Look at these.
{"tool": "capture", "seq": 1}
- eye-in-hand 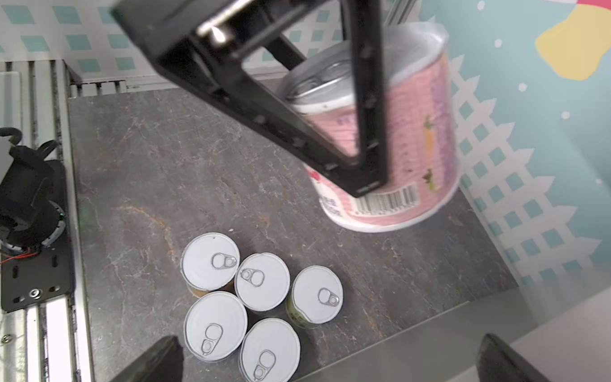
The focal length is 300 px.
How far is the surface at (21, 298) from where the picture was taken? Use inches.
16.3
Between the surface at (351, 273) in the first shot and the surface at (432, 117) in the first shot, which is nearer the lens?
surface at (432, 117) in the first shot
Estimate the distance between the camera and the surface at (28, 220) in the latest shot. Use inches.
14.2
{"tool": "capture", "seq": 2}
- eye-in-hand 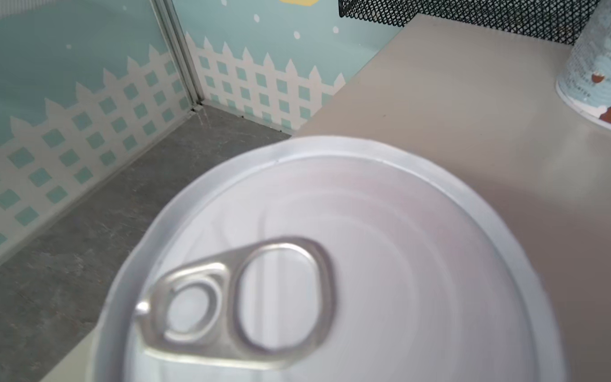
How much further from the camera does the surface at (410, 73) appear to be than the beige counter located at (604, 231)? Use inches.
3.5
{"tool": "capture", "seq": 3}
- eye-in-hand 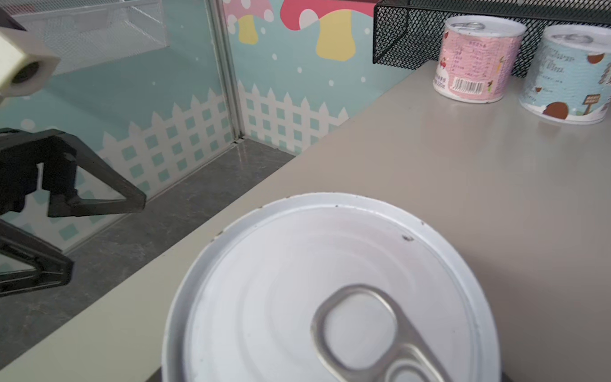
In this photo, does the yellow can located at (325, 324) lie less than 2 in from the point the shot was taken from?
No
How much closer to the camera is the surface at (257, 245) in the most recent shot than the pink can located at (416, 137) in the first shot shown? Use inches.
1.1
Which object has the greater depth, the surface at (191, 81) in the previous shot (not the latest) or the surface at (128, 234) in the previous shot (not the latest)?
surface at (191, 81) in the previous shot (not the latest)
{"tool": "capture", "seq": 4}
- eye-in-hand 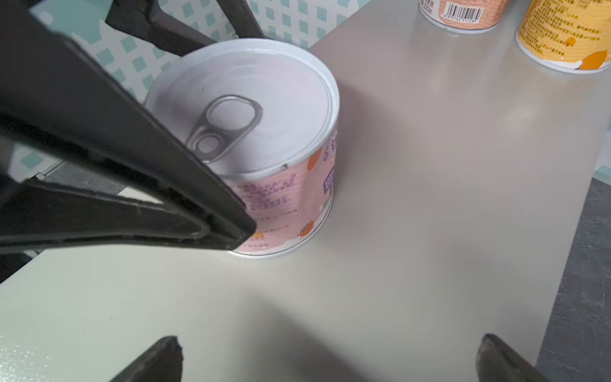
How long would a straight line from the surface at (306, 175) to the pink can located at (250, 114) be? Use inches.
1.2
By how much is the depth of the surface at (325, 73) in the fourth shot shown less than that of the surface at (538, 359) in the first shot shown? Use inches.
1.0
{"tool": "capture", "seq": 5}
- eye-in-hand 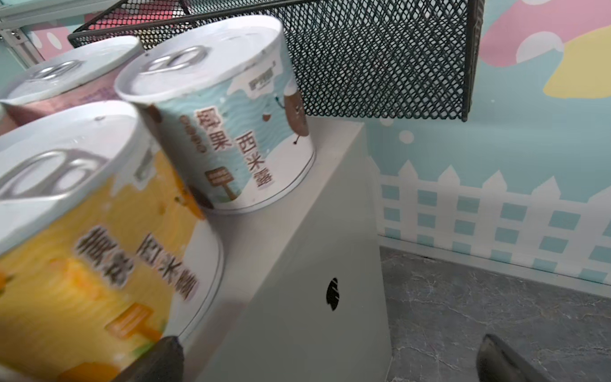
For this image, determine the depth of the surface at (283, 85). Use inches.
5.2
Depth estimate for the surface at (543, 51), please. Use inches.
11.0
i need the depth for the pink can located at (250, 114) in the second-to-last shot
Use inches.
4.6
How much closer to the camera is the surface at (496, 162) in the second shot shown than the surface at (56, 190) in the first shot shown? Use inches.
12.8
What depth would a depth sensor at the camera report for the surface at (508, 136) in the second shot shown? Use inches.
6.4
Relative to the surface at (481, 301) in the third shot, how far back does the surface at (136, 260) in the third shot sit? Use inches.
22.1
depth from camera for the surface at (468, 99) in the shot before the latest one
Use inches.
7.9
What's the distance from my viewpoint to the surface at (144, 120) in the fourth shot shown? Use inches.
2.7
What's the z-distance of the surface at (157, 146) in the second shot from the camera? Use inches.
29.1
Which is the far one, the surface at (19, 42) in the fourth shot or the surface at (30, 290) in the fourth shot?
surface at (30, 290) in the fourth shot
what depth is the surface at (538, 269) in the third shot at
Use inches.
5.8
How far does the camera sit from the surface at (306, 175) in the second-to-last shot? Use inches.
4.5
